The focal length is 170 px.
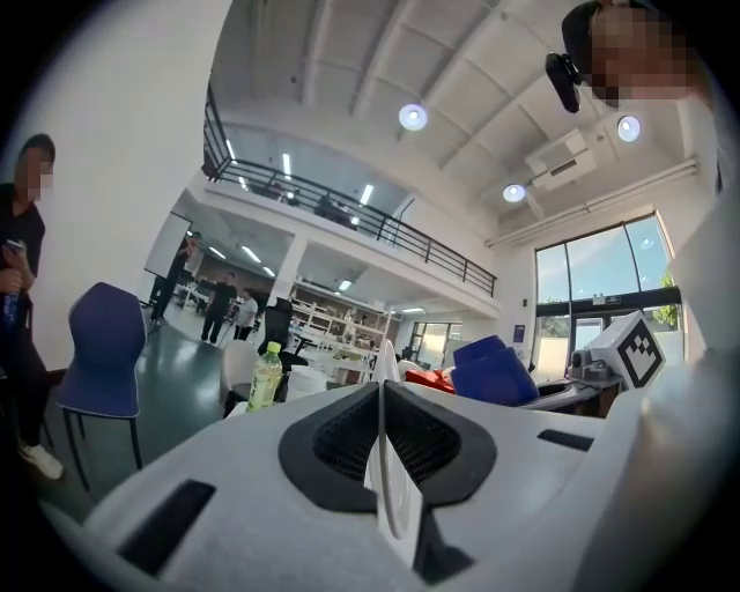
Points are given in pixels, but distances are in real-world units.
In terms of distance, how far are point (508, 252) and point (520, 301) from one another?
1688mm

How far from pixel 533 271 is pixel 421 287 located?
3197mm

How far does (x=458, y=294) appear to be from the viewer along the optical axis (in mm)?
3857

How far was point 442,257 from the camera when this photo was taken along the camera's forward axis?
4237mm

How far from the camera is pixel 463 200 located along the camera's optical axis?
4520 millimetres

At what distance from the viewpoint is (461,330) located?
5204mm

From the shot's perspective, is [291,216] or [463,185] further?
[463,185]

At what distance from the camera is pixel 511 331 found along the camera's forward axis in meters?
3.69

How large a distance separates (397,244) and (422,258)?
0.73 meters

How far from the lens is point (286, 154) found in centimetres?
423.3

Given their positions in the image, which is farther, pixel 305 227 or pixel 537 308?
pixel 537 308

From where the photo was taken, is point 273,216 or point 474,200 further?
point 474,200

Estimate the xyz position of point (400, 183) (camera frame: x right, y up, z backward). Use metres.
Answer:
(0.618, 2.824, -3.934)

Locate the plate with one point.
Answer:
(387,486)

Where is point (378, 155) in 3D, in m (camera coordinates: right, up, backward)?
(0.066, 3.514, -3.698)

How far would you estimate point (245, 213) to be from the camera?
2.53 meters

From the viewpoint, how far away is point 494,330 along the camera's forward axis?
13.629 feet

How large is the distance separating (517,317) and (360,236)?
420.5 centimetres
